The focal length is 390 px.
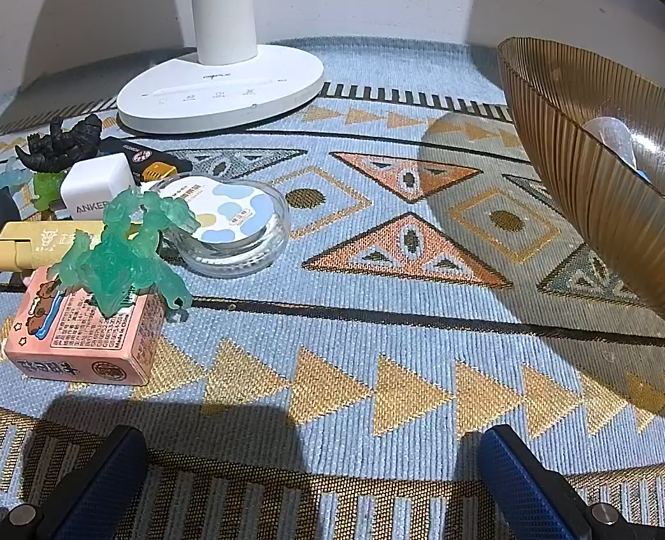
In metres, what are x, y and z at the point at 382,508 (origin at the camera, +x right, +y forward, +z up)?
(0.015, 0.094, -0.066)

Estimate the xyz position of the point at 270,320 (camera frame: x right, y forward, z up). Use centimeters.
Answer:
(-2.2, 13.6, -1.8)

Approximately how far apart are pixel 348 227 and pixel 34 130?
30.6 cm

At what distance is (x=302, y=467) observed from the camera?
0.102 m

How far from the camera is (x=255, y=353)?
127 millimetres

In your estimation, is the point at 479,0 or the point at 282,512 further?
the point at 479,0

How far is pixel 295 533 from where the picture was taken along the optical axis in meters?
0.088

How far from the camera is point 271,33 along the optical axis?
32.3 centimetres

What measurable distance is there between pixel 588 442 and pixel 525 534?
0.056 m

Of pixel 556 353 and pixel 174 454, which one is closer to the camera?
pixel 174 454

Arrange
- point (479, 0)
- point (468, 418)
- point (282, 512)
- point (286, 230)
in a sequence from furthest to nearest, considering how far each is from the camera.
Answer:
1. point (479, 0)
2. point (286, 230)
3. point (468, 418)
4. point (282, 512)

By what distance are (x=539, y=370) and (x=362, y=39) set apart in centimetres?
32.2

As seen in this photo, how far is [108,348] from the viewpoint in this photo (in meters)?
0.104

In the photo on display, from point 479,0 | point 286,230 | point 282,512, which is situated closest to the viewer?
point 282,512

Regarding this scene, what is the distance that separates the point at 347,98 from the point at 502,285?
0.182 m

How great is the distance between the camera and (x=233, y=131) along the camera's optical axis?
229 millimetres

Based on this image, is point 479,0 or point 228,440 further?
point 479,0

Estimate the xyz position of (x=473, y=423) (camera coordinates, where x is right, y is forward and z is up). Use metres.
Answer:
(0.045, 0.112, -0.047)

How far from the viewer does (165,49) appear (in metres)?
0.334

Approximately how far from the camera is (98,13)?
11.51 inches

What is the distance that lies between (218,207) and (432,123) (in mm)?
163

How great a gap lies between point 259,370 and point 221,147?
5.74 inches

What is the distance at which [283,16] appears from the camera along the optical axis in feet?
1.021
